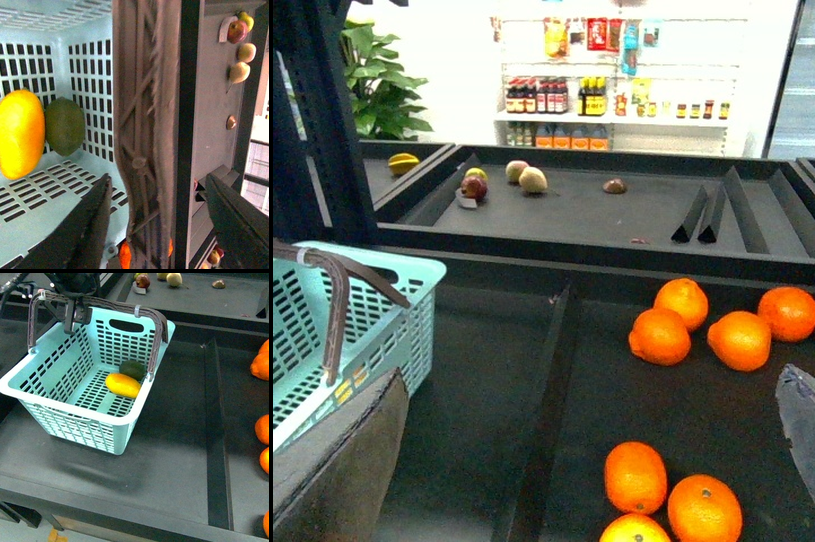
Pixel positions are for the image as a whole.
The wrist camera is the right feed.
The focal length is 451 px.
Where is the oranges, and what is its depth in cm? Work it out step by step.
Position in the image: (689, 318)
Opposite edges: (662, 287), (707, 316)
Apparent size = √((707 - 662)² + (316 - 287)²) = 54 px
True size ≈ 8.8 cm
Depth = focal length × true size / apparent size = 451 × 8.8 / 54 = 73.5 cm
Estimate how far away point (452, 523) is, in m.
0.510
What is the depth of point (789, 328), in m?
0.717
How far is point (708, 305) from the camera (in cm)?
77.3
